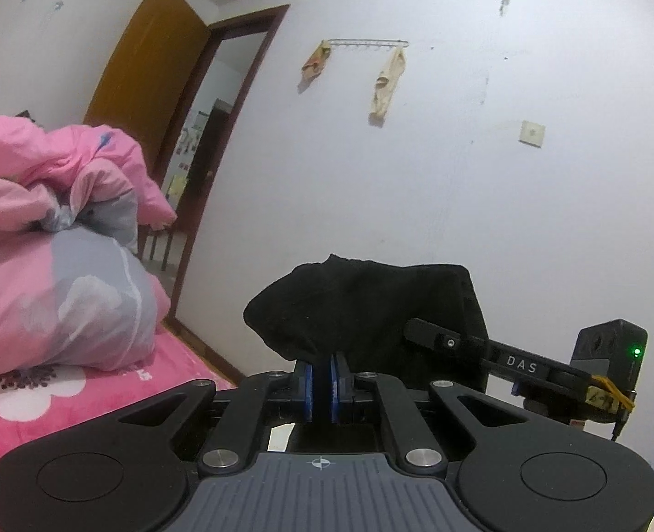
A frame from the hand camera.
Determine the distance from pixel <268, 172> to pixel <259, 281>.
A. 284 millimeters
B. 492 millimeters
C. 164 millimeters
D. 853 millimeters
B
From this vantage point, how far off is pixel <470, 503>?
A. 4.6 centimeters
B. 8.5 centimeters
A
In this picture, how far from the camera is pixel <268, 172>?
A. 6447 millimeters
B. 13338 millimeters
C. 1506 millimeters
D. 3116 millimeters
C
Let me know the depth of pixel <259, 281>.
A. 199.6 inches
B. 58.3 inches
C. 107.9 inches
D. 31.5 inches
B
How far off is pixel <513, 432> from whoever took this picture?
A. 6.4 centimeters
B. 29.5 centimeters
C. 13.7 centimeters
A
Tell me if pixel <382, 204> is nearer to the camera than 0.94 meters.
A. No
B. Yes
A
